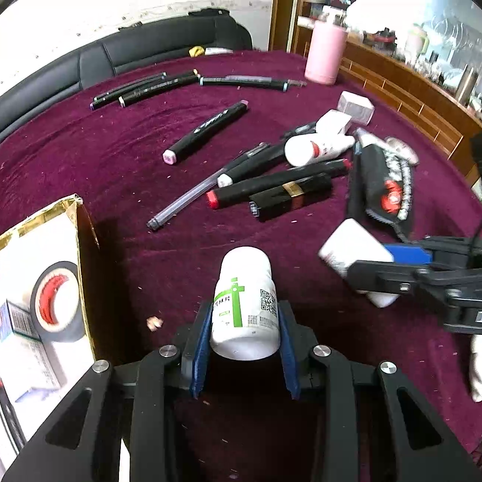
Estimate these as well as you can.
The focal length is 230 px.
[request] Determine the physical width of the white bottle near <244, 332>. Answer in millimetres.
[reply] 31 millimetres.
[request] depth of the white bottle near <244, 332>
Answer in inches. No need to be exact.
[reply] 4 inches.
